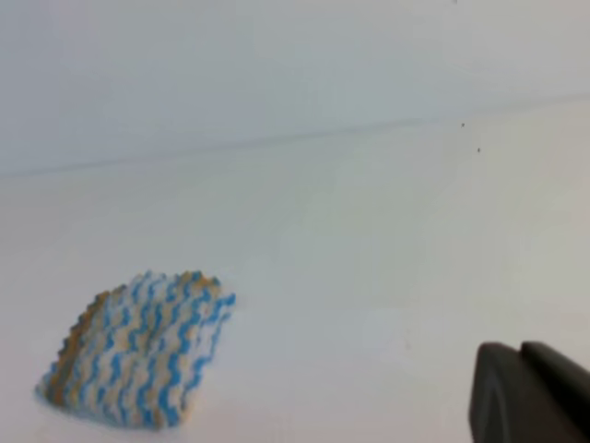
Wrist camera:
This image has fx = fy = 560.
Input: So how far away from us is point (58, 83) in this picture, in centimetres? A rough figure will do. Write numbers in words.
Output: forty-nine centimetres
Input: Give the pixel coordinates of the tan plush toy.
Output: tan plush toy not found
Input: When you look at this picture and think about how far things are from the camera, which would you say is nearer, the rag @ (139, 347) or point (244, 49)?
Output: the rag @ (139, 347)
Input: Estimate depth: point (181, 410). Answer in centimetres. A rough figure will do. Write numbers in words.
Output: thirty centimetres
